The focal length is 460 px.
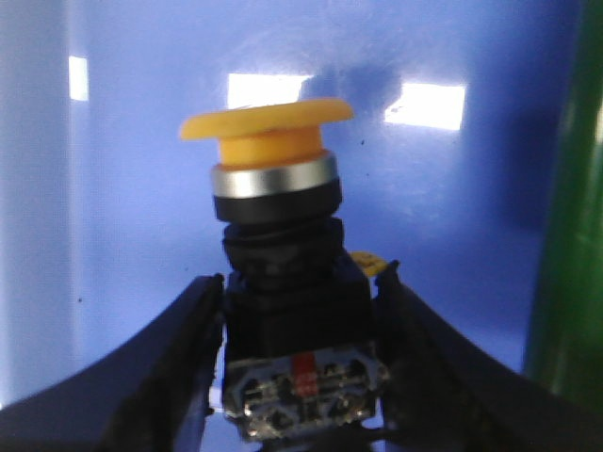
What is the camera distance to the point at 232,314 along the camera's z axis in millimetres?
107

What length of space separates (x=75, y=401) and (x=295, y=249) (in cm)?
4.9

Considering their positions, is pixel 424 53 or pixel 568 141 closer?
pixel 568 141

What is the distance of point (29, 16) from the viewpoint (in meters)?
0.164

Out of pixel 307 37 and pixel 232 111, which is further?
pixel 307 37

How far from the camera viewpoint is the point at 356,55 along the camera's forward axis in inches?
6.73

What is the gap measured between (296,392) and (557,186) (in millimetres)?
89

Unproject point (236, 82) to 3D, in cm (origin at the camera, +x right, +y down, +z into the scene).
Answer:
(-2.5, -4.7, 17.8)

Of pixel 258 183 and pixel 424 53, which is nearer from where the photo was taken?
pixel 258 183

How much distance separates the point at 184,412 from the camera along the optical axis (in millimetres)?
91

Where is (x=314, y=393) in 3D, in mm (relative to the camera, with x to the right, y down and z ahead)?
(3, 42, 103)

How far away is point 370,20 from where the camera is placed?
16.8cm

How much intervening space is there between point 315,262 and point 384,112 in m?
0.090

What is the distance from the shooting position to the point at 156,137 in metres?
0.187

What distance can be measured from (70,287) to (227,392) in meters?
0.128

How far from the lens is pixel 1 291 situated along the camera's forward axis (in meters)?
0.171

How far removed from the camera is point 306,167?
10.0 centimetres

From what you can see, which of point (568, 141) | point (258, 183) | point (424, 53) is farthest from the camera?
point (424, 53)

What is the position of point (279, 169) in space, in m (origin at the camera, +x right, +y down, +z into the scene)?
(-0.005, -0.008, 0.098)

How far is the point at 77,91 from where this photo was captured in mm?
183

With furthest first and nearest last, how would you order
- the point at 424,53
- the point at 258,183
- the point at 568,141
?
the point at 424,53
the point at 568,141
the point at 258,183

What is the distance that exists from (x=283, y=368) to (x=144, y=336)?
31 mm
